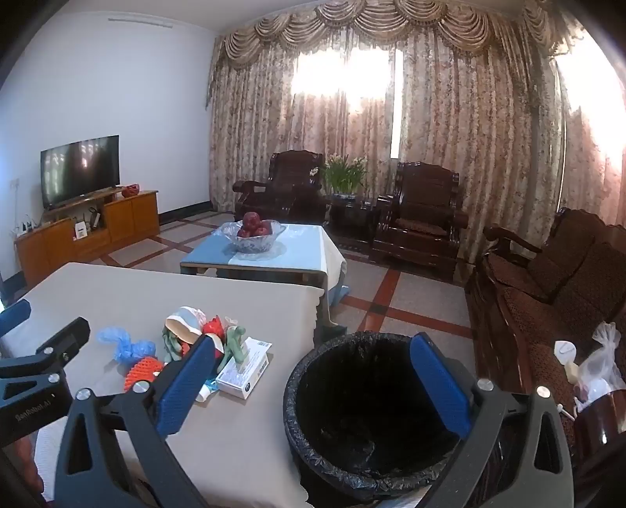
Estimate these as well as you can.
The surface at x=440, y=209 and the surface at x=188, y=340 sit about 249.3 centimeters from each other.
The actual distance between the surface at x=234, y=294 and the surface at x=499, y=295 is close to 128.8 centimeters.
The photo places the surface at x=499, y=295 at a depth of 101.1 centimeters.
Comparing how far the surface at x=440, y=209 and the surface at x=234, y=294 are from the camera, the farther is the surface at x=440, y=209.
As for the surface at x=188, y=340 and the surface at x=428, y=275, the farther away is the surface at x=428, y=275.
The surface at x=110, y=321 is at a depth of 47.7 centimeters.
